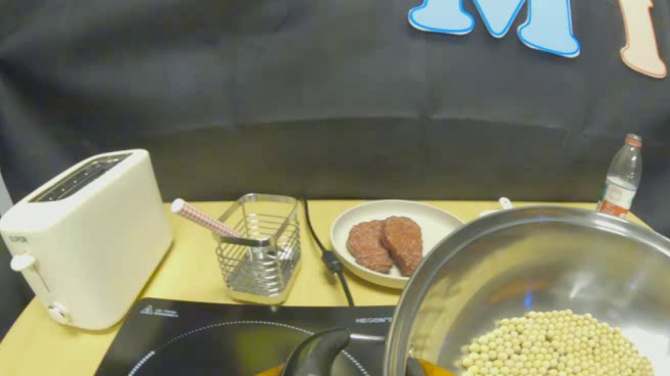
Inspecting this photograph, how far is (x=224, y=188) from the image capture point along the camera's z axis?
524 millimetres

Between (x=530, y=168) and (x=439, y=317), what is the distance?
1.413ft

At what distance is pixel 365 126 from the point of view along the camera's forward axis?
467mm

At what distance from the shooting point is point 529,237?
190 millimetres

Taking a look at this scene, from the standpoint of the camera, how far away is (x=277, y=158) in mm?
499

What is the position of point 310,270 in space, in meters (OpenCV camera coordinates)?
(-0.029, 0.106, 0.362)

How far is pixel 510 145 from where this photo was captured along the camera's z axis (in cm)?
47.0

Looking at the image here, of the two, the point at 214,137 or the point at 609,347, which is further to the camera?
the point at 214,137

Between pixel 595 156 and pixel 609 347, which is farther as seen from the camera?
pixel 595 156

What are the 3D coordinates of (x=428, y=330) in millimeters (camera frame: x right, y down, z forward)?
(49, 84, 151)

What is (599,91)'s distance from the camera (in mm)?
384

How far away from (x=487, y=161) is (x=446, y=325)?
0.396 meters

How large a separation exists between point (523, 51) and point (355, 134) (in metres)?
0.303

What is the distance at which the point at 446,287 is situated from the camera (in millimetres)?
164

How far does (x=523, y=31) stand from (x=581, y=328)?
443 millimetres

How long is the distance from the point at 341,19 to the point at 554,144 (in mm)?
392

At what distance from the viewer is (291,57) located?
42.0 cm

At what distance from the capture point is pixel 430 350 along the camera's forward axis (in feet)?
0.491

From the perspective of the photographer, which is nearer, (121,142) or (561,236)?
(561,236)

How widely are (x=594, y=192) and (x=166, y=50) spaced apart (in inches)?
29.79

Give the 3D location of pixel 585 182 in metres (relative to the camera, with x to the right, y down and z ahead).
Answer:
(0.436, -0.028, 0.452)
